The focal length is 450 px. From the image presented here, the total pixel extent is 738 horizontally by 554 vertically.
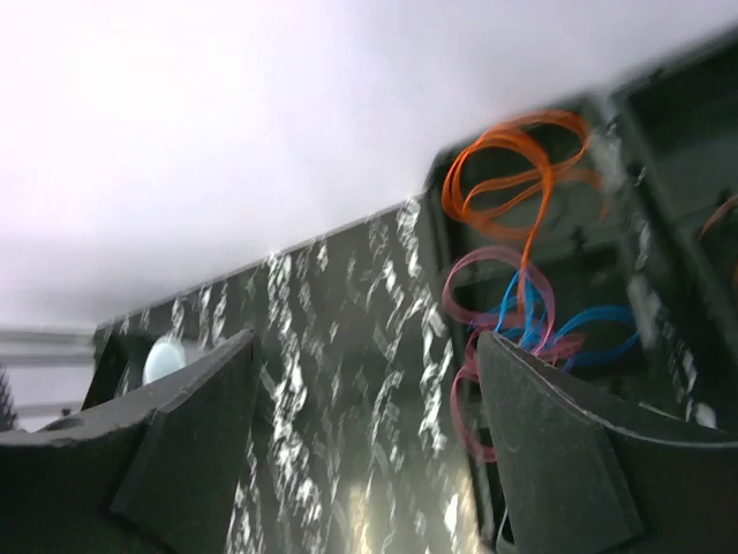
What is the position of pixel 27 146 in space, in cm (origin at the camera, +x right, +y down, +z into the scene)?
(-27.6, -10.8, 35.5)

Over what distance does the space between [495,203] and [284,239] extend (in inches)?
11.35

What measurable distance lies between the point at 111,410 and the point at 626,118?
1.293 feet

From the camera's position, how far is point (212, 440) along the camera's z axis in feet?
0.341

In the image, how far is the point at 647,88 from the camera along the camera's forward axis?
0.350 m

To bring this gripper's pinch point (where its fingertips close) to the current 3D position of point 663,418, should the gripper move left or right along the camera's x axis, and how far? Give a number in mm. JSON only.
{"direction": "right", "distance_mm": 52}

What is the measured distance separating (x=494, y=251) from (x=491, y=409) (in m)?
0.276

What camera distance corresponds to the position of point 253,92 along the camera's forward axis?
13.24 inches

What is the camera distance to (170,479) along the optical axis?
3.24 inches

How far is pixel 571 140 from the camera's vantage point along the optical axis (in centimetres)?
39.6

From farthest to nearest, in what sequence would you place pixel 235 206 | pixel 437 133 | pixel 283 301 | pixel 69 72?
pixel 283 301, pixel 235 206, pixel 437 133, pixel 69 72

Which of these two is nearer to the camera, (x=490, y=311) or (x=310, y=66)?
(x=310, y=66)

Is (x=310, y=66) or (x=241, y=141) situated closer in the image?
(x=310, y=66)

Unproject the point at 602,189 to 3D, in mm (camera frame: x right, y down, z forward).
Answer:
(184, -74, 361)

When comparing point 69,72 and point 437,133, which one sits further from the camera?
point 437,133

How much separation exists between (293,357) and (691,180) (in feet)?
1.557

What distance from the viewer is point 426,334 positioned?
19.74 inches

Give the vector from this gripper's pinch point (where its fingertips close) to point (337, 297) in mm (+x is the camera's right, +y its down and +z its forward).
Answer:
(-44, 0, 428)

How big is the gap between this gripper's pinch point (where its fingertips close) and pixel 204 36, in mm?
242

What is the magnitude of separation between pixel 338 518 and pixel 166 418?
1.663 ft

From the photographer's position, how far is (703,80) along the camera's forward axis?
1.159 feet

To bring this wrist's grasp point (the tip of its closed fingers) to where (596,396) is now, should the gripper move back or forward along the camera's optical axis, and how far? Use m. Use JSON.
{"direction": "back", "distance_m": 0.060}

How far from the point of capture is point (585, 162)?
39.8 cm

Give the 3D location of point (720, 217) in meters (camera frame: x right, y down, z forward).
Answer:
(0.239, -0.044, 0.307)

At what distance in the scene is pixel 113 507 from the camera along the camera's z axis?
0.065 m

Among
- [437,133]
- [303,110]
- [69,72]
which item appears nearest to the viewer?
[69,72]

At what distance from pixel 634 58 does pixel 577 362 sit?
249mm
